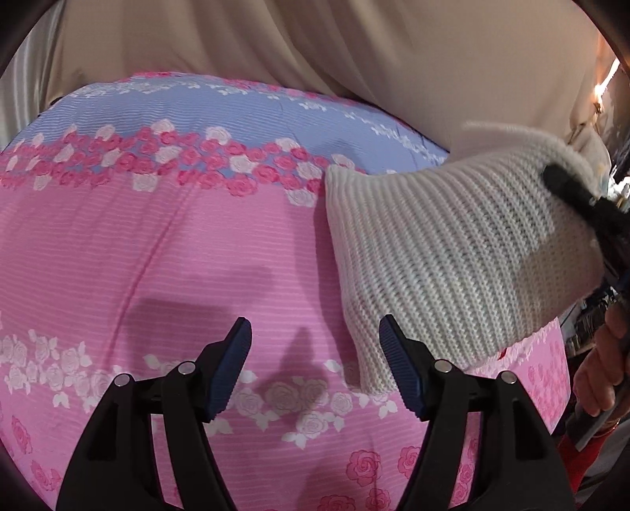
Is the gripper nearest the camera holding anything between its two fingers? No, nothing is between its fingers
Depth to the bedsheet @ (157,244), please. [inches] 7.4 inches
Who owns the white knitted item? The photo can't show who owns it.
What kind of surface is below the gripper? A surface covered with floral-patterned fabric, like a bed
Camera distance of the knit garment @ (452,252) (inches)? 5.4 inches
